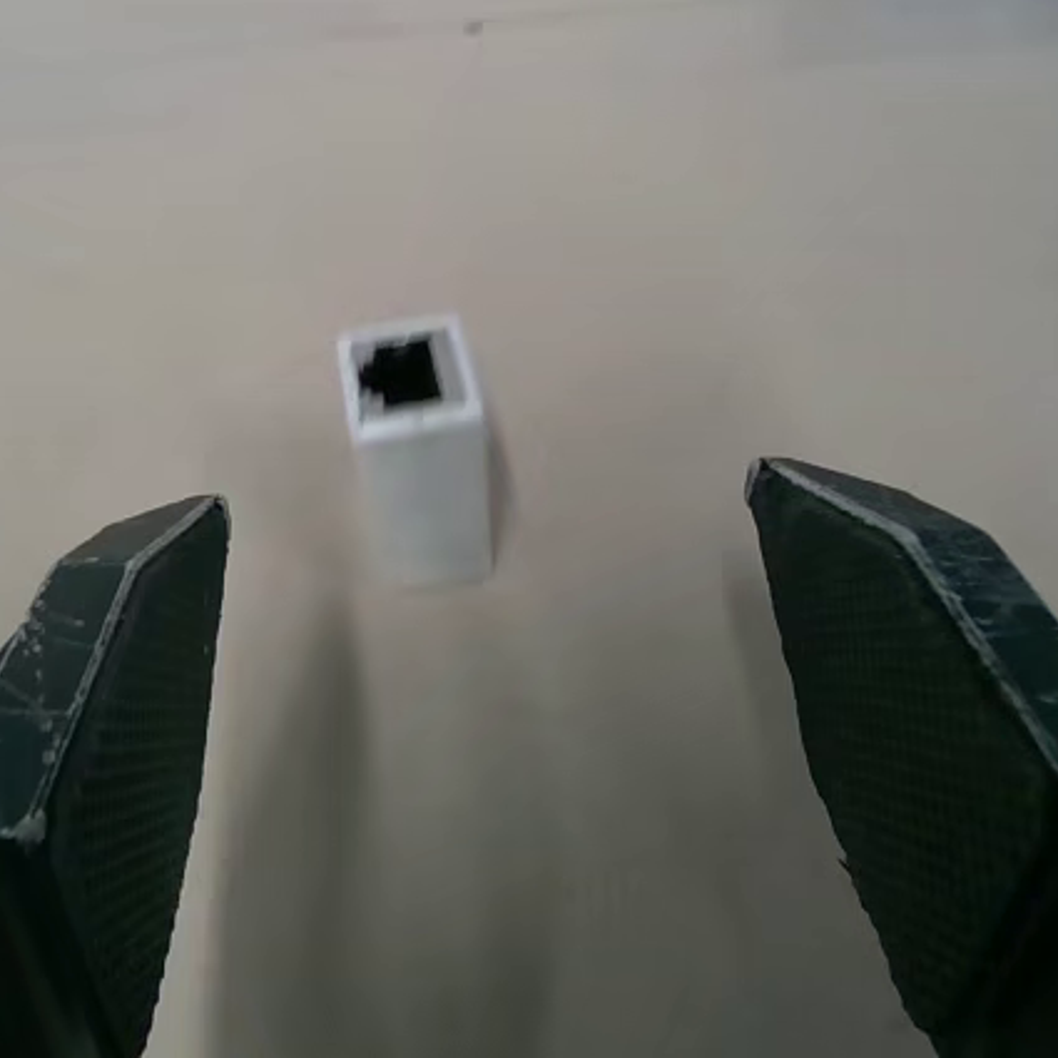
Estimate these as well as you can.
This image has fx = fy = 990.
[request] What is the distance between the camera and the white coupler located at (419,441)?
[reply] Approx. 11cm
